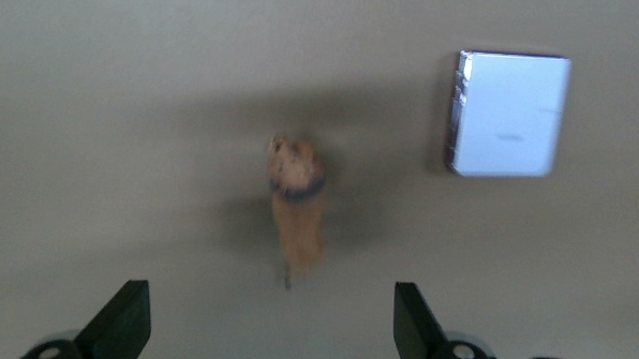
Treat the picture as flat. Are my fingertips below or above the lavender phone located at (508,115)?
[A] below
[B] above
A
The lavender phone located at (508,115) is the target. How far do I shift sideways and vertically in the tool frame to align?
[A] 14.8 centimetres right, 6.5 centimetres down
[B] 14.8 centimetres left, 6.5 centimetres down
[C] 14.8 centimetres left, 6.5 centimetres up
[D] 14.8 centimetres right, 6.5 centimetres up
D
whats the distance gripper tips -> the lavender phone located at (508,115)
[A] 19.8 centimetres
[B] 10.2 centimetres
A
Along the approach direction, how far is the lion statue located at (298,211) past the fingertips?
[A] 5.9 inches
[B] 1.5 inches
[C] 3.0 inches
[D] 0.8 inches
C
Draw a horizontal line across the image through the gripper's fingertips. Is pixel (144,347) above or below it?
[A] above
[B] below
B
